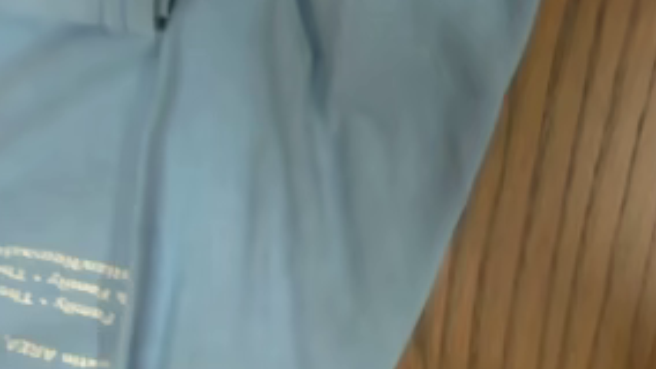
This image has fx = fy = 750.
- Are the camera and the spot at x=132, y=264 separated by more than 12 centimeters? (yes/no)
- Yes
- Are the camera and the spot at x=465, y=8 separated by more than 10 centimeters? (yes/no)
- Yes
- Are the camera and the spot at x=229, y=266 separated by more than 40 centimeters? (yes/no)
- No
